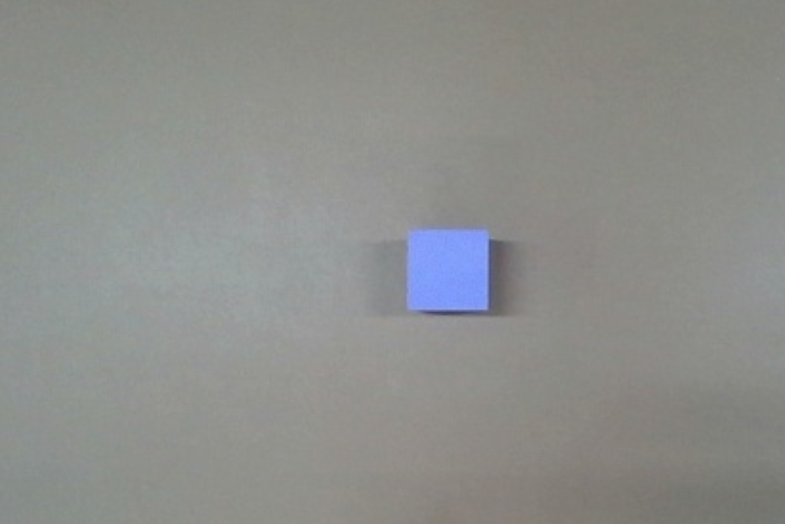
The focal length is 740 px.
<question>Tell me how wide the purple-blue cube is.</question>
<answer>About 60 millimeters</answer>
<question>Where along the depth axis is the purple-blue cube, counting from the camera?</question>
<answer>About 556 millimeters</answer>
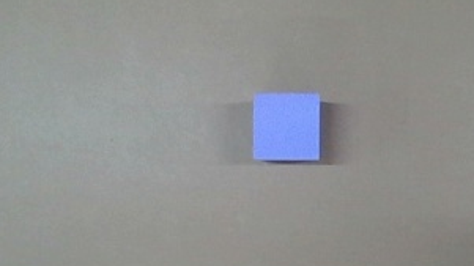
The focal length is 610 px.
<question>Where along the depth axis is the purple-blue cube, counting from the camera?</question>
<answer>About 556 millimeters</answer>
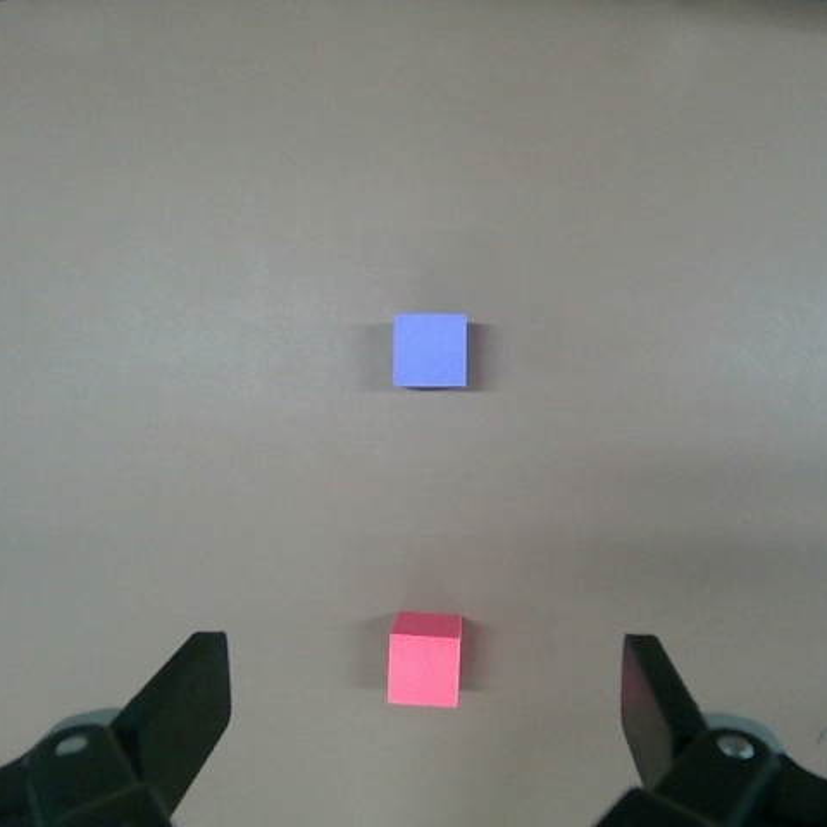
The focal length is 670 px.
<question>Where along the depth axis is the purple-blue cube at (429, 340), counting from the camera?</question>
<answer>About 556 millimeters</answer>
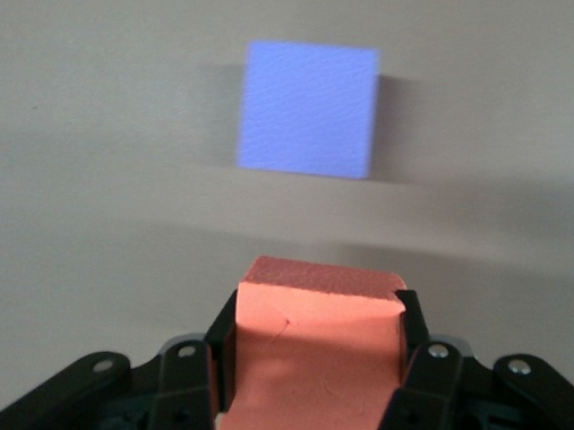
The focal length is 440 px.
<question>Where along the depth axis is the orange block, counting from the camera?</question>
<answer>About 132 millimeters</answer>
